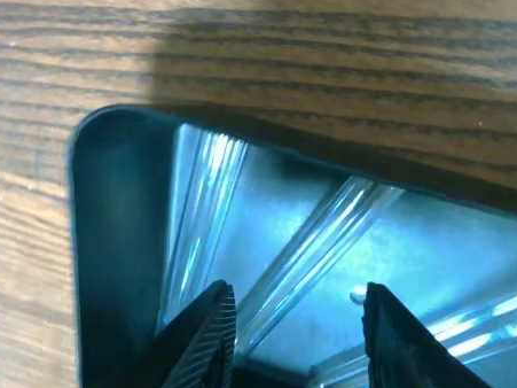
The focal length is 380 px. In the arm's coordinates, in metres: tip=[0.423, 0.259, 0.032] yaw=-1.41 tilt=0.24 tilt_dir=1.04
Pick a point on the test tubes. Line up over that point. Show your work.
Test tubes: pixel (316, 238)
Going straight down, the gripper lands at: (323, 228)
Offset right in the picture ≈ -0.002 m
Offset up in the picture ≈ -0.005 m
Picture right, in the arm's axes = (cos(yaw), sin(yaw)) = (cos(-1.41), sin(-1.41)) = (0.160, -0.987)
Picture up, in the arm's axes = (-sin(yaw), cos(yaw)) = (0.987, 0.160)
Move = offset right · picture right + offset up · picture up = -0.002 · (0.160, -0.987) + (-0.005) · (0.987, 0.160) = (-0.005, 0.001) m
New position = tip + move = (0.423, 0.259) + (-0.005, 0.001) = (0.418, 0.260) m
Length of the move = √((-0.005)² + 0.001²) = 0.005 m
Lined up before the move (within 0.02 m)? 0.005 < 0.02, so yes
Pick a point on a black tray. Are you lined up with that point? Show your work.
Black tray: pixel (104, 265)
Going straight down, the gripper lands at: (323, 228)
Offset right in the picture ≈ -0.071 m
Offset up in the picture ≈ -0.008 m
Picture right, in the arm's axes = (cos(yaw), sin(yaw)) = (cos(-1.41), sin(-1.41)) = (0.160, -0.987)
Picture up, in the arm's axes = (-sin(yaw), cos(yaw)) = (0.987, 0.160)
Move = offset right · picture right + offset up · picture up = -0.071 · (0.160, -0.987) + (-0.008) · (0.987, 0.160) = (-0.019, 0.069) m
New position = tip + move = (0.423, 0.259) + (-0.019, 0.069) = (0.404, 0.328) m
Length of the move = √((-0.019)² + 0.069²) = 0.072 m
Lined up (within 0.02 m)? 0.072 ≥ 0.02, so no
